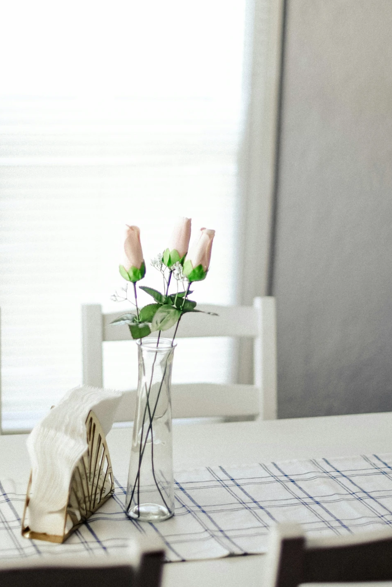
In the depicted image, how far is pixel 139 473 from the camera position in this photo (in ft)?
4.25

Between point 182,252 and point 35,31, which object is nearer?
point 182,252

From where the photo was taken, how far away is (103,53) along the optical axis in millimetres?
2469

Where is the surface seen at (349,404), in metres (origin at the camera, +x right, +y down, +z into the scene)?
(0.44, 0.32, 2.84)

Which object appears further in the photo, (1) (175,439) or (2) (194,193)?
(2) (194,193)

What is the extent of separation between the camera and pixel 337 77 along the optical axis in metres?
2.66

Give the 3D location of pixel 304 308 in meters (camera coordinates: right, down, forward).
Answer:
(0.31, 0.04, 2.75)

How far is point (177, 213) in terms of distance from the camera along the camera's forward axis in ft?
8.61

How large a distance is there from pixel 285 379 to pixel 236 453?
119 cm

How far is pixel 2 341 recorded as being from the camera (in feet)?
8.15

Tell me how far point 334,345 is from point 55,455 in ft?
5.52

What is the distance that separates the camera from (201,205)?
103 inches

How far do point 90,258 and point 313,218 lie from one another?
64cm

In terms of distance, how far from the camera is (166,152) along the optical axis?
2.57 metres

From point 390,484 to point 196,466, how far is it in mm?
297

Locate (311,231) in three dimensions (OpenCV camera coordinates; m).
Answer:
(0.32, -0.18, 2.72)

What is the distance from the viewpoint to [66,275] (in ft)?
8.37

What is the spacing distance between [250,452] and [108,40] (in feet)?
4.27

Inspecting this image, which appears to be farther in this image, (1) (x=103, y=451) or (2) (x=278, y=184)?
(2) (x=278, y=184)

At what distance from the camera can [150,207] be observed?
8.48 ft

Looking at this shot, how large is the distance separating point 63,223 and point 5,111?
33cm

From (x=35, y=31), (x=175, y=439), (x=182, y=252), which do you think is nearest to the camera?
(x=182, y=252)

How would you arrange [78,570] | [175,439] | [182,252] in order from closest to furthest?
1. [78,570]
2. [182,252]
3. [175,439]
